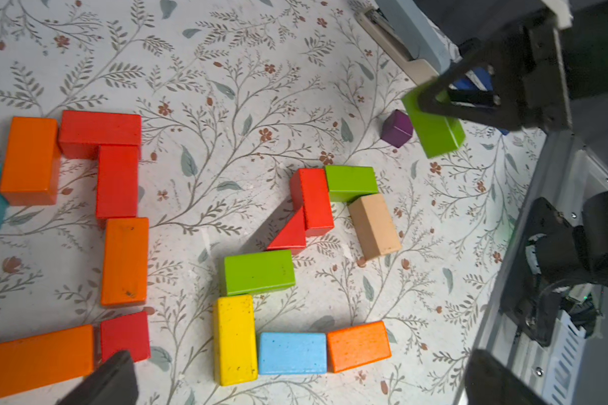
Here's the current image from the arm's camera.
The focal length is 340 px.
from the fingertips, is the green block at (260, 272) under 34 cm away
Yes
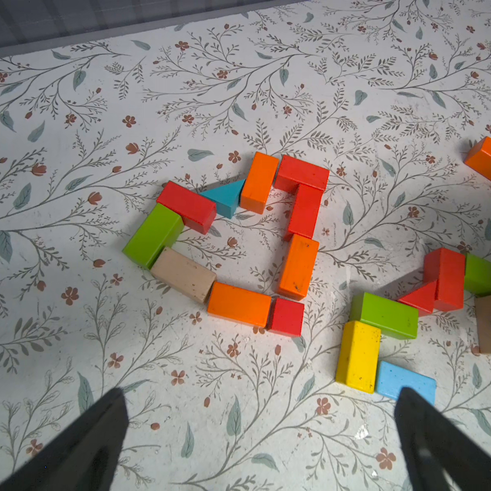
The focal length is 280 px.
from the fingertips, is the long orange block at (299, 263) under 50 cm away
Yes
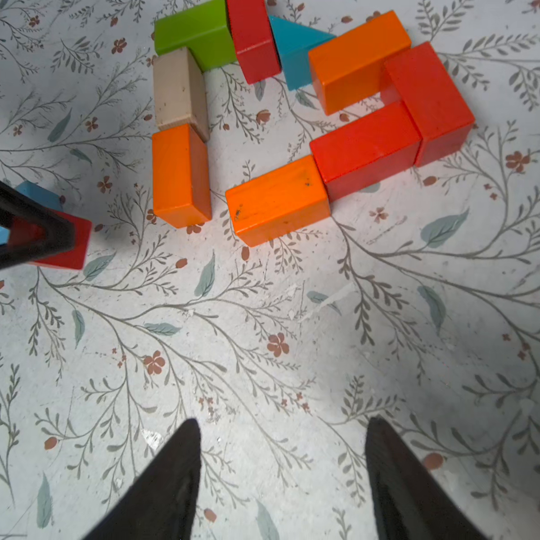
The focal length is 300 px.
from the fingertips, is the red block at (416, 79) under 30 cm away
Yes
